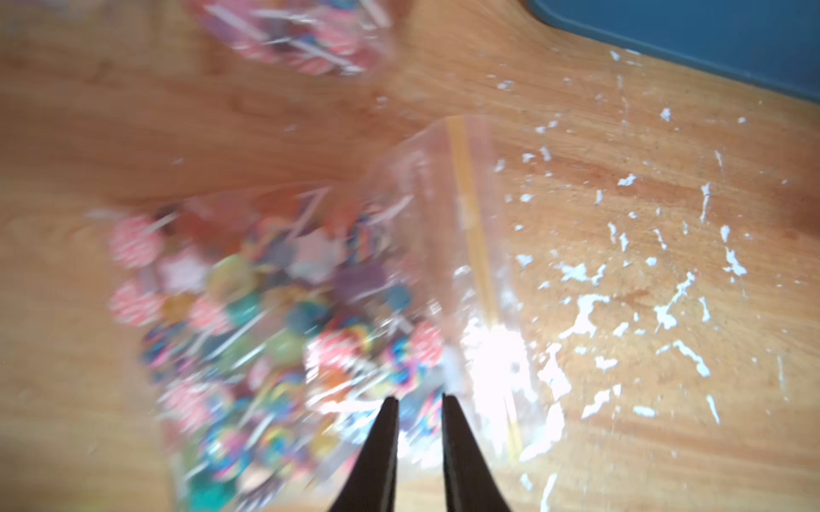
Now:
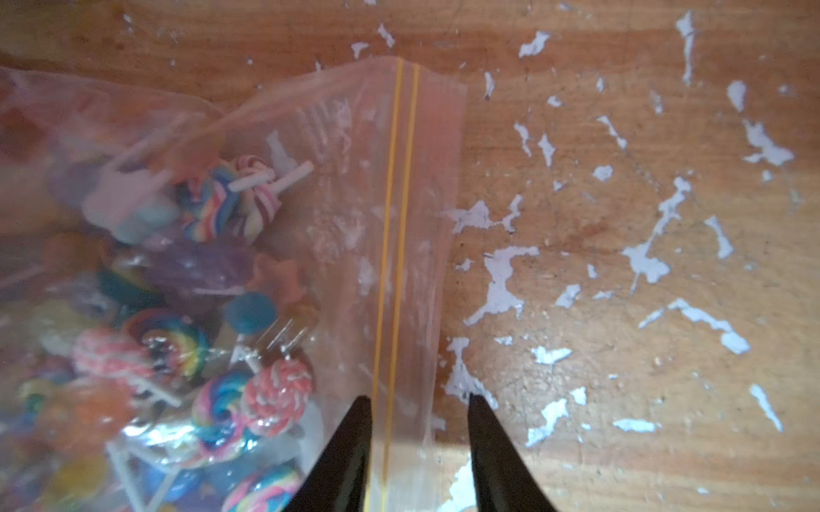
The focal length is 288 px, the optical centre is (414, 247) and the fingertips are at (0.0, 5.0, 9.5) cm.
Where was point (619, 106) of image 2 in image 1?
[666, 226]
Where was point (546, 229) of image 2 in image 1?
[615, 287]
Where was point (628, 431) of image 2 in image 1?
[640, 414]
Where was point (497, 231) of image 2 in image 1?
[588, 283]
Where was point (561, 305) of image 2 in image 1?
[616, 334]
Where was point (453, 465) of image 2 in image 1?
[537, 423]
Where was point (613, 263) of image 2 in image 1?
[648, 314]
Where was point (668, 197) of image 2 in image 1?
[682, 282]
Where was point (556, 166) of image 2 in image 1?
[627, 252]
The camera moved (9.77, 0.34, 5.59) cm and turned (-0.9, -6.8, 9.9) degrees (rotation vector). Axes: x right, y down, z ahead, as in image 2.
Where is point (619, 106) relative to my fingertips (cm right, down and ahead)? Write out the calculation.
In image 1: (666, 226)
Lens distortion: small
Corrected for the turn = (666, 226) rotated by (0.9, 6.8, -9.9) degrees = (725, 167)
Shift in x = 725 − 619 = 106 px
Pixels from centre = 725 − 414 = 311 px
Depth = (focal length × move right − pixels from centre × move ahead) / shift = (288 × 9.77 − 311 × 5.59) / 106 = (2813.76 − 1738.49) / 106 = 1075.27 / 106 = 10.1 cm
Right of the camera ≈ 7.2 cm
Down from the camera ≈ -4.6 cm
From the fingertips = (right, down, depth) − fingertips = (7.2, -4.6, 10.1) − (0.0, 5.0, 9.5) = (7.2, -9.6, 0.6) cm
Would the fingertips close on that exact spot? no
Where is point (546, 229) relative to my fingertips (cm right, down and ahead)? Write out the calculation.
In image 1: (615, 287)
Lens distortion: small
Corrected for the turn = (615, 287) rotated by (0.9, 6.8, -9.9) degrees = (674, 244)
Shift in x = 674 − 546 = 128 px
Pixels from centre = 674 − 414 = 260 px
Depth = (focal length × move right − pixels from centre × move ahead) / shift = (288 × 9.77 − 260 × 5.59) / 128 = (2813.76 − 1453.4) / 128 = 1360.36 / 128 = 10.6 cm
Right of the camera = (x − centre x) × depth / focal length = (546 − 414) × 10.6 / 288 = 4.9 cm
Down from the camera = (y − centre y) × depth / focal length = (229 − 247) × 10.6 / 288 = -0.7 cm
From the fingertips = (right, down, depth) − fingertips = (4.9, -0.7, 10.6) − (0.0, 5.0, 9.5) = (4.9, -5.7, 1.1) cm
Would the fingertips close on that exact spot? no
